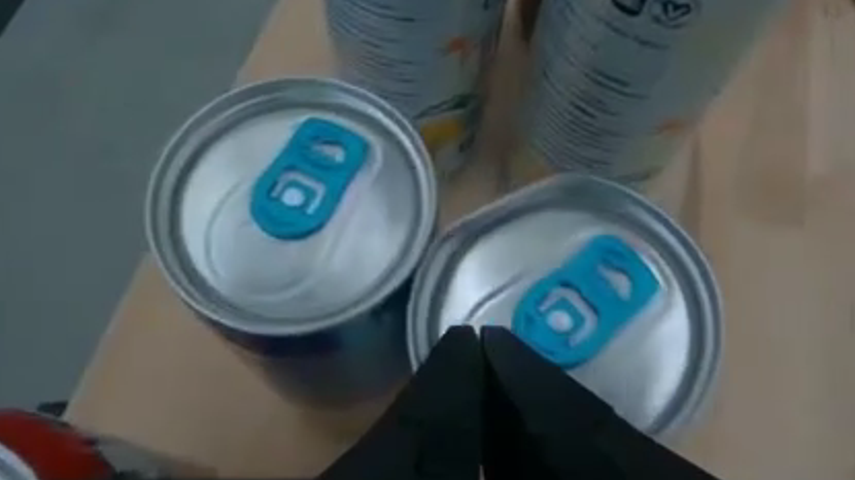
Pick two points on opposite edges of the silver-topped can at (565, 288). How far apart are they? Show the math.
Actual size: about 5.1 cm
Opposite edges: (431, 248), (719, 335)
Size in the image = sqrt((719 - 431)^2 + (335 - 248)^2) = 301 px
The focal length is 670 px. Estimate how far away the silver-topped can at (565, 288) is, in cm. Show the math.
Distance = focal length * actual size / size in the image = 670 * 5.1 / 301 = 11.4 cm
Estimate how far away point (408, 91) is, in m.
0.207
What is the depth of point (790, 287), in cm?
41.5
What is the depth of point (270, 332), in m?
0.108
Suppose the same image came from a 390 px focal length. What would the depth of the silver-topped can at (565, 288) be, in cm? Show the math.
Distance = focal length * actual size / size in the image = 390 * 5.1 / 301 = 6.6 cm
